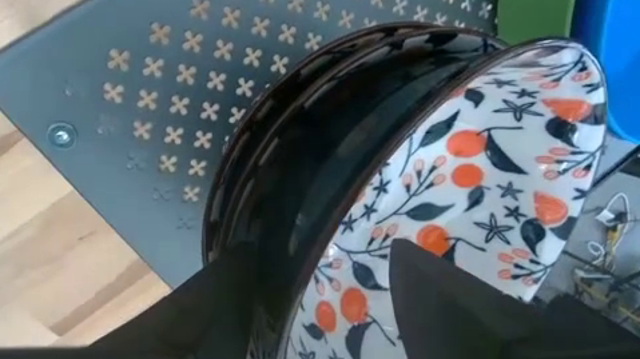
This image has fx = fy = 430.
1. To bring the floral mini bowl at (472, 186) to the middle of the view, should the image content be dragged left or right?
Left.
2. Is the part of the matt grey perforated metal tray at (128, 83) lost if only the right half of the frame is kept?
Yes.
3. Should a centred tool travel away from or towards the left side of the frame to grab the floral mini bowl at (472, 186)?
Away from.
